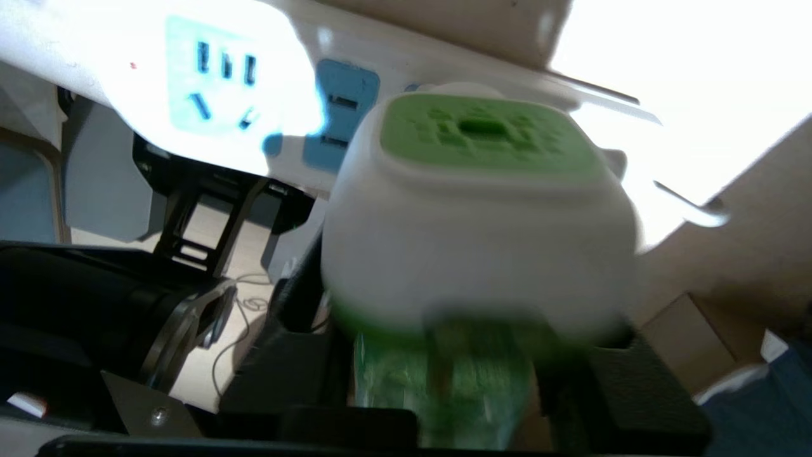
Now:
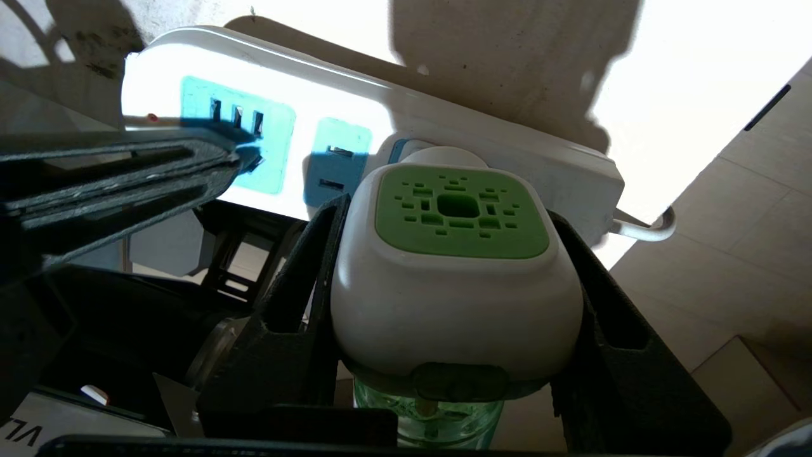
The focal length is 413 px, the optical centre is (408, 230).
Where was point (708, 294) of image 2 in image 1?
[665, 254]
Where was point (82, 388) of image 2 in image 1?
[10, 399]
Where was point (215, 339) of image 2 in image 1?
[175, 324]
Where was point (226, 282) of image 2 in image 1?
[181, 249]
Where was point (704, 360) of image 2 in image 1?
[655, 315]
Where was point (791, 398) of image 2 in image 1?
[729, 349]
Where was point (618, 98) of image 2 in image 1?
[693, 68]
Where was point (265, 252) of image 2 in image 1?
[225, 216]
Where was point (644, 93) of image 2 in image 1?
[726, 63]
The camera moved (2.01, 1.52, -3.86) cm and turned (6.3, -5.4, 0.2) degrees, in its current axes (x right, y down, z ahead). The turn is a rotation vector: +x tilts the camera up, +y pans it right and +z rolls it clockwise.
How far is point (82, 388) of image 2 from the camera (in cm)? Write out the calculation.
Same point in image 1: (10, 399)
Lens distortion: small
Without the rotation = (10, 399) rotated by (-6.3, 5.4, -0.2) degrees = (62, 439)
Disparity in y = 439 − 388 = 51 px
Pixels from centre = 439 − 230 = 209 px
Depth = (focal length × move down − pixels from centre × move ahead) ÷ disparity = (413 × 1.52 − 209 × (-3.86)) ÷ 51 = (627.76 − (-806.74)) ÷ 51 = 1434.5 ÷ 51 = 28.1 cm
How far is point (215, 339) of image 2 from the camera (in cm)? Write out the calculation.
Same point in image 1: (175, 324)
Lens distortion: small
Without the rotation = (175, 324) rotated by (-6.3, 5.4, -0.2) degrees = (218, 368)
Disparity in y = 368 − 339 = 29 px
Pixels from centre = 368 − 230 = 138 px
Depth = (focal length × move down − pixels from centre × move ahead) ÷ disparity = (413 × 1.52 − 138 × (-3.86)) ÷ 29 = (627.76 − (-532.68)) ÷ 29 = 1160.44 ÷ 29 = 40.0 cm
